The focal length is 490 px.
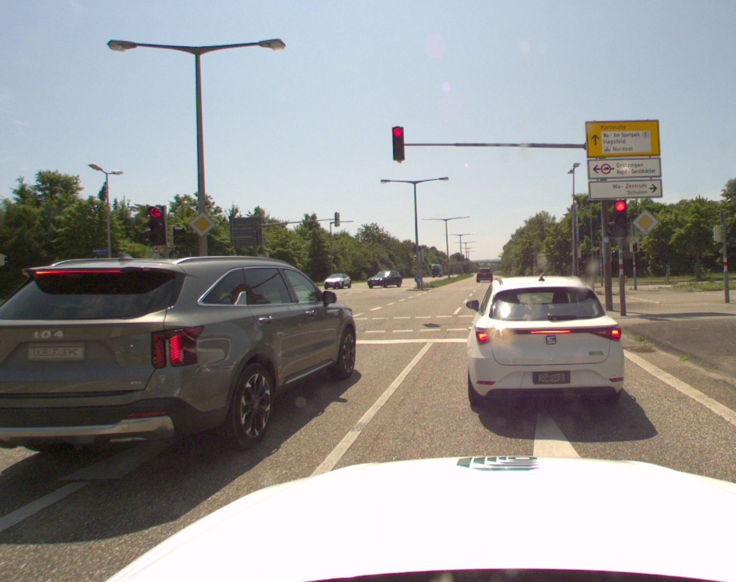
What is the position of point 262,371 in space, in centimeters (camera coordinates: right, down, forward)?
(-90, 74, 504)

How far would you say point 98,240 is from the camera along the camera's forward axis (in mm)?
54980

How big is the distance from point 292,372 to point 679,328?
8.29m

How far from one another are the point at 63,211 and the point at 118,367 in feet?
189

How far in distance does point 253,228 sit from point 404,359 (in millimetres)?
37153

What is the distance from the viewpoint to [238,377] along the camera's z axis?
181 inches

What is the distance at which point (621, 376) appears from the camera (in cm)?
442

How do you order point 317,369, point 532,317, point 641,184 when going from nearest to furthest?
1. point 532,317
2. point 317,369
3. point 641,184

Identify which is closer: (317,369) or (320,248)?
(317,369)

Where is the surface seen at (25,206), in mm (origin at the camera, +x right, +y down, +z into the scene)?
(-32993, -8600, 59600)

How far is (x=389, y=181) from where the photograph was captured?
135 ft

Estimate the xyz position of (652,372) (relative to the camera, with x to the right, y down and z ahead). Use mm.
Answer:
(3923, 1144, 6170)

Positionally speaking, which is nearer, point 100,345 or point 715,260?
point 100,345

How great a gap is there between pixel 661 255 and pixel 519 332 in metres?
54.3

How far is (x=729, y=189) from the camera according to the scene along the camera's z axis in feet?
155

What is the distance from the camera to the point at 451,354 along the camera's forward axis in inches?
352

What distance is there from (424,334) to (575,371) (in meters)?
7.40

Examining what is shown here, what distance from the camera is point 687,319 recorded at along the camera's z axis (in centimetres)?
1135

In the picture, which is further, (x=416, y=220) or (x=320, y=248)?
(x=320, y=248)

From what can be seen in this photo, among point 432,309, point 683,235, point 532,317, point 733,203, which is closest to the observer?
point 532,317

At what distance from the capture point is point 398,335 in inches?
480

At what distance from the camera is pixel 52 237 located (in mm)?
56636

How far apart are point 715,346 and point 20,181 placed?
67.7m
